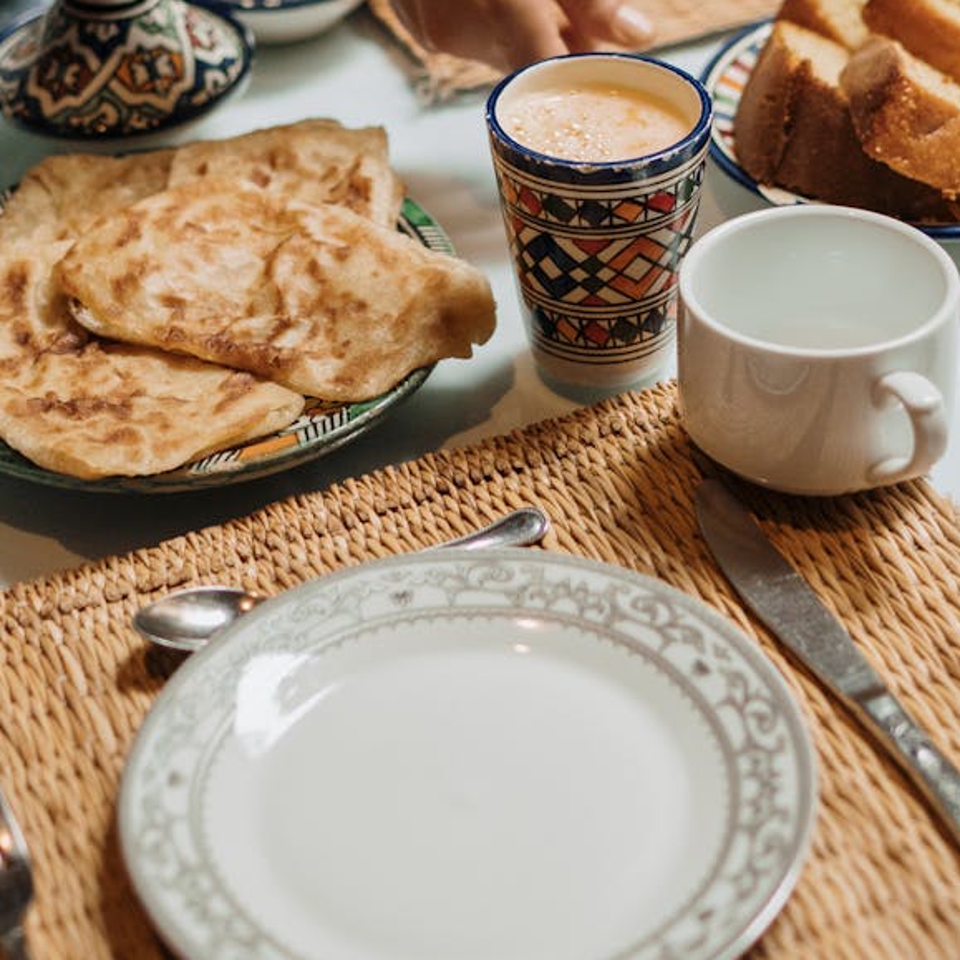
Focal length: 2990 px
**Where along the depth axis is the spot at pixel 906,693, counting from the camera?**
35.0 inches

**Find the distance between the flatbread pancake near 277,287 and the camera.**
40.0 inches

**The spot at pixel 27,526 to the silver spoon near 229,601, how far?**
3.9 inches

